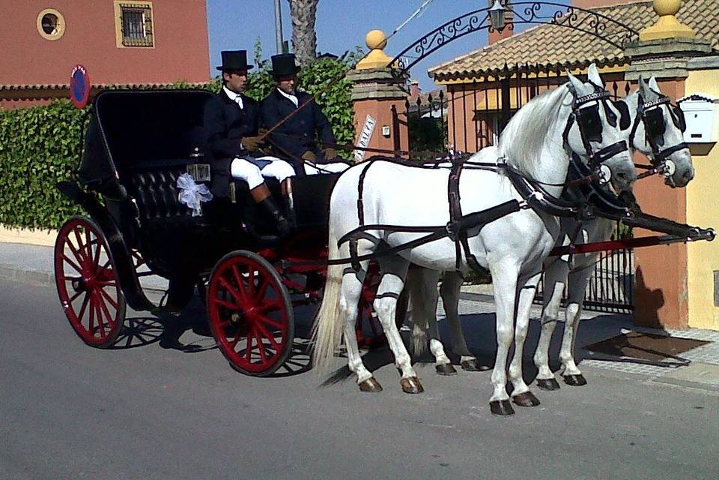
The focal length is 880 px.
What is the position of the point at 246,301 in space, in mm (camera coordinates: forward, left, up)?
(6816, 874, -479)

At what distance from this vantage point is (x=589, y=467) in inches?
186

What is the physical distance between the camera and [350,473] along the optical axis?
4.81m

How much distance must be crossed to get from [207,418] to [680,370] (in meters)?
3.46

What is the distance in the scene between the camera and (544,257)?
18.6ft

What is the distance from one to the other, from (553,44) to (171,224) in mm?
16622

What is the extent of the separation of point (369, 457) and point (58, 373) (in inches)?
132

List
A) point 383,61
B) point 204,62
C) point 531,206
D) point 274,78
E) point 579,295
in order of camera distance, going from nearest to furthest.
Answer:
point 531,206
point 579,295
point 274,78
point 383,61
point 204,62

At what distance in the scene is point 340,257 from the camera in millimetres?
6543

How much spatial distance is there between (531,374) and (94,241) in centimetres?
395

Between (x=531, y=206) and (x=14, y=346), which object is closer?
(x=531, y=206)

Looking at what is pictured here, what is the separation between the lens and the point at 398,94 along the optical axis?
31.7ft

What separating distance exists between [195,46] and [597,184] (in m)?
25.1

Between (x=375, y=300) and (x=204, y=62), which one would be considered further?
(x=204, y=62)

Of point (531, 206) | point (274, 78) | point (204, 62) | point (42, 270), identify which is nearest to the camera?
point (531, 206)

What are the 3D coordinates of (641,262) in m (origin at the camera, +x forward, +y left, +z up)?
(7.81, -2.51, -0.20)

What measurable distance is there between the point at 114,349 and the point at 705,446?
514cm

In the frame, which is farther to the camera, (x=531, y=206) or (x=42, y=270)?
(x=42, y=270)

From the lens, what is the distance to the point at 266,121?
754cm

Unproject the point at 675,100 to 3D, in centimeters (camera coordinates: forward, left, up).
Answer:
(749, -269, 118)

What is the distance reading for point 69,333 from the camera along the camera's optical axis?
8812 millimetres

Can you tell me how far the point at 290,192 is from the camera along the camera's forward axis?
6.94 metres

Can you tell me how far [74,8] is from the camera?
2639 cm
